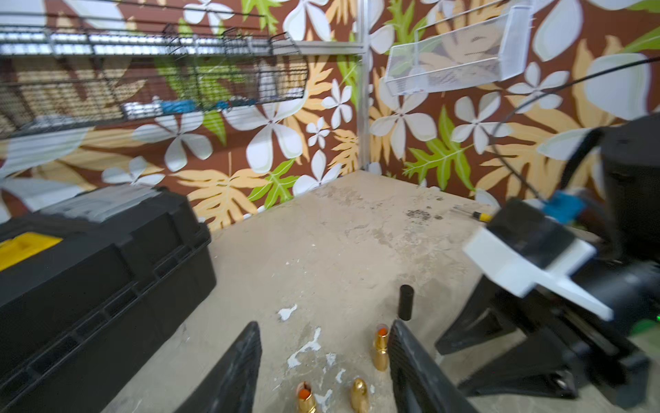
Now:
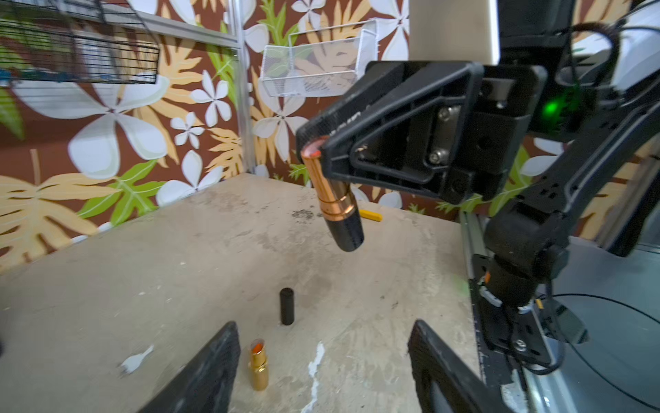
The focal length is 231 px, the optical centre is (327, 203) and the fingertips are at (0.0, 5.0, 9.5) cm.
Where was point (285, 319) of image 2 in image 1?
[402, 314]
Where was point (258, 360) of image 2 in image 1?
[382, 343]
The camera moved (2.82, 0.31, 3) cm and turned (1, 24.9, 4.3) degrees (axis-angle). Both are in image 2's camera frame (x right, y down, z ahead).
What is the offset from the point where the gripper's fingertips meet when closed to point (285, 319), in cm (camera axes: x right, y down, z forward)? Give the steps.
Match in image 1: (402, 314)
Lens distortion: small
With the camera's turn undone = (402, 314) rotated by (-1, -24.9, -4.3) degrees = (307, 311)
Shift in x = 307 - 285 = 22 px
Pixels from centre = 307 - 327 = -20 px
Depth = (focal length · move right - pixels from centre · move ahead) / shift = (231 · 2.82 - (-20) · 3) / 22 = (651.42 - (-60)) / 22 = 711.42 / 22 = 32.3 cm
Right of the camera ≈ -5.9 cm
Down from the camera ≈ 15.2 cm
From the fingertips = (right, down, depth) - fingertips = (-5.9, 15.2, 32.3) - (0.0, 5.0, 9.5) = (-5.9, 10.2, 22.8) cm
Would closing now pinch that exact spot? no
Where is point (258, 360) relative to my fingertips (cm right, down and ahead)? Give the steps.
Match in image 1: (382, 343)
Lens distortion: small
With the camera's turn undone = (382, 343) rotated by (-1, -24.9, -4.3) degrees = (291, 345)
Shift in x = 291 - 258 = 33 px
Pixels from centre = 291 - 327 = -36 px
Depth = (focal length · move right - pixels from centre · move ahead) / shift = (231 · 2.82 - (-36) · 3) / 33 = (651.42 - (-108)) / 33 = 759.42 / 33 = 23.0 cm
Right of the camera ≈ -6.9 cm
Down from the camera ≈ 14.7 cm
From the fingertips = (right, down, depth) - fingertips = (-6.9, 14.7, 23.0) - (0.0, 5.0, 9.5) = (-6.9, 9.7, 13.5) cm
Would closing now pinch that exact spot? no
